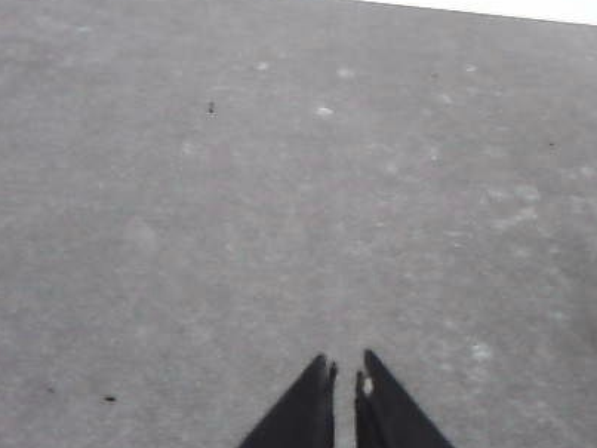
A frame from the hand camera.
### Please compute the straight-line distance between pixel (385, 2) and pixel (474, 279). (in cm)
~44.8 centimetres

### please estimate depth for pixel (385, 2)
(in cm)
~69.8 centimetres

### Pixel (111, 297) and pixel (257, 417): which of them is farther from the lens?
Pixel (111, 297)

### I need to know if pixel (162, 436) is closer than 10 centimetres to the camera. Return a boolean.
False

### Depth of pixel (222, 141) from the viewer? (in cm)
~42.7 centimetres

### Depth reading at pixel (406, 126)? (in cm)
~46.8 centimetres

